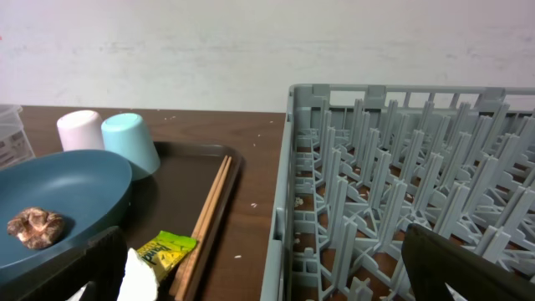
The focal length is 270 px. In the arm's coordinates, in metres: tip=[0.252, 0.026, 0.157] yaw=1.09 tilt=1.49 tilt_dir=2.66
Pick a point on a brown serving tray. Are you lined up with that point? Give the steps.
Brown serving tray: at (170, 193)
Going straight down, the gripper lands: below the picture
Error right in the picture ≈ -0.141 m
Error up in the picture ≈ 0.233 m
Picture right, in the arm's axes = (cos(yaw), sin(yaw)) = (cos(1.09), sin(1.09)) = (0.462, 0.887)
Picture up, in the arm's axes = (-sin(yaw), cos(yaw)) = (-0.887, 0.462)
Move = error right × picture right + error up × picture up = -0.141 × (0.462, 0.887) + 0.233 × (-0.887, 0.462) = (-0.272, -0.017) m
Goal = tip + move = (0.252, 0.026) + (-0.272, -0.017) = (-0.020, 0.009) m
Distance to move = √((-0.272)² + (-0.017)²) = 0.273 m
Lined up (within 0.02 m)? 0.273 ≥ 0.02, so no
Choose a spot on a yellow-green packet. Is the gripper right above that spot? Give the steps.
Yellow-green packet: at (164, 251)
Going straight down, the gripper lands: below the picture
Error right in the picture ≈ -0.109 m
Error up in the picture ≈ 0.122 m
Picture right, in the arm's axes = (cos(yaw), sin(yaw)) = (cos(1.09), sin(1.09)) = (0.462, 0.887)
Picture up, in the arm's axes = (-sin(yaw), cos(yaw)) = (-0.887, 0.462)
Move = error right × picture right + error up × picture up = -0.109 × (0.462, 0.887) + 0.122 × (-0.887, 0.462) = (-0.159, -0.040) m
Goal = tip + move = (0.252, 0.026) + (-0.159, -0.040) = (0.093, -0.014) m
Distance to move = √((-0.159)² + (-0.040)²) = 0.164 m
Lined up (within 0.02 m)? 0.164 ≥ 0.02, so no
